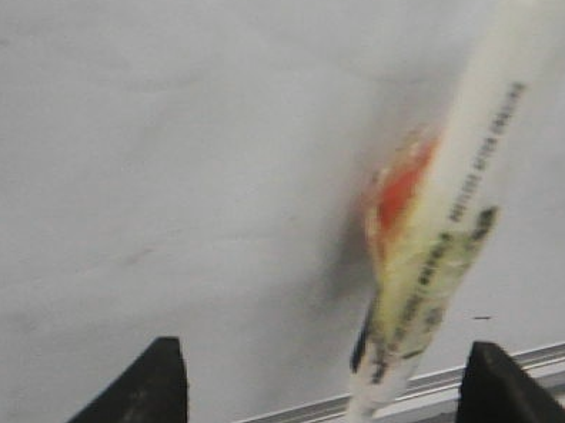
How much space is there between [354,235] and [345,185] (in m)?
0.017

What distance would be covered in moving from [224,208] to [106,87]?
3.9 cm

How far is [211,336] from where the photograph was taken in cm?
18.1

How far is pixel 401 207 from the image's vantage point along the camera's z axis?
0.138 metres

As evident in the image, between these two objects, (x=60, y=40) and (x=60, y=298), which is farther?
(x=60, y=298)

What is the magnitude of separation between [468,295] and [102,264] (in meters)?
0.102

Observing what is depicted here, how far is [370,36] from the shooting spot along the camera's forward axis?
0.131 meters

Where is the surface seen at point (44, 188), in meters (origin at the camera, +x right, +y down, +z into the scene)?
(-0.045, -0.004, 0.137)

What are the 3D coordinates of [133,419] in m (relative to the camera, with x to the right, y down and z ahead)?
(-0.018, 0.025, 0.087)

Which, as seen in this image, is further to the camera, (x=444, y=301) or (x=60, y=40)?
(x=444, y=301)

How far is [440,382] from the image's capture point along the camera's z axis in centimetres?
22.1

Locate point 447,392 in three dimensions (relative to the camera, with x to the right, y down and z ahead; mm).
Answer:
(52, 58, 223)

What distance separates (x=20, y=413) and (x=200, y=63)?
0.356ft

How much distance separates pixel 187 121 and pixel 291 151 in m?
0.023

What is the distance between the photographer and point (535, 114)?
10.9 cm

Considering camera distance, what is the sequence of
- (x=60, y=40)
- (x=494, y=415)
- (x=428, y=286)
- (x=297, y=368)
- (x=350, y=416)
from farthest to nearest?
1. (x=297, y=368)
2. (x=350, y=416)
3. (x=428, y=286)
4. (x=60, y=40)
5. (x=494, y=415)

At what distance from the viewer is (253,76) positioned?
5.13 inches

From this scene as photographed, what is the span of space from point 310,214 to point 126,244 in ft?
0.133

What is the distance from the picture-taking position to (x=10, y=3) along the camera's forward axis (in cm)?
11.1

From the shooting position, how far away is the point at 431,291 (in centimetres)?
13.9

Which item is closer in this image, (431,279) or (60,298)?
(431,279)

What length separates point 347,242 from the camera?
0.169 meters

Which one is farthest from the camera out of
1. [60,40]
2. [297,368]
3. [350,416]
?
[297,368]
